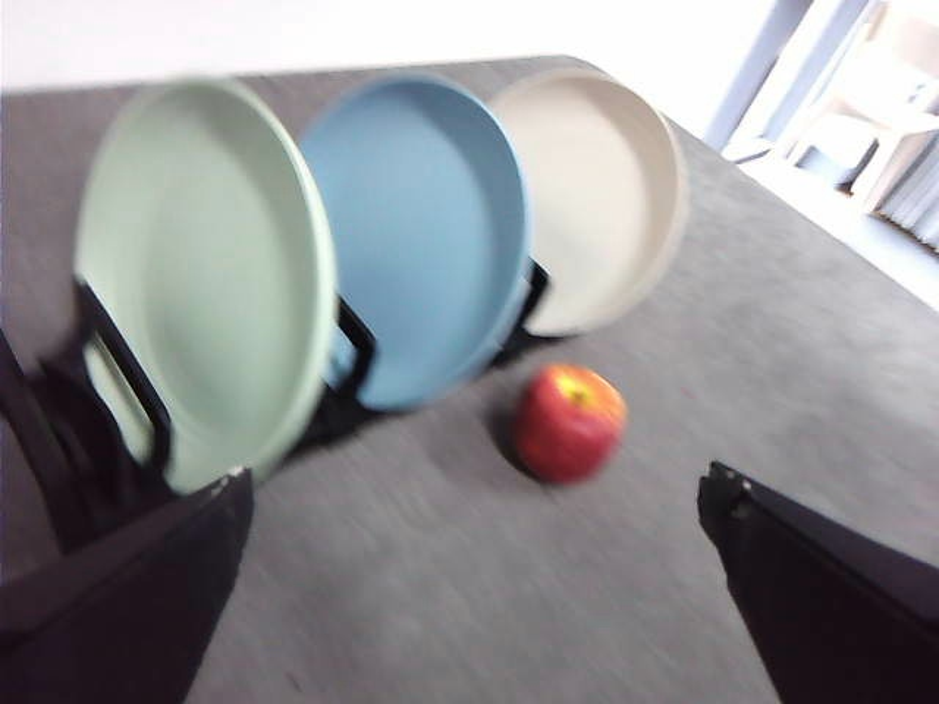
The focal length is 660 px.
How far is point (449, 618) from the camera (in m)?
0.372
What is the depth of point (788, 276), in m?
0.775
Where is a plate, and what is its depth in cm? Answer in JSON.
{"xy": [207, 257], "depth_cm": 37.0}
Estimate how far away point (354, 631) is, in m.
0.353
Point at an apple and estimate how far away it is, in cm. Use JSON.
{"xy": [572, 414], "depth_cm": 41.9}
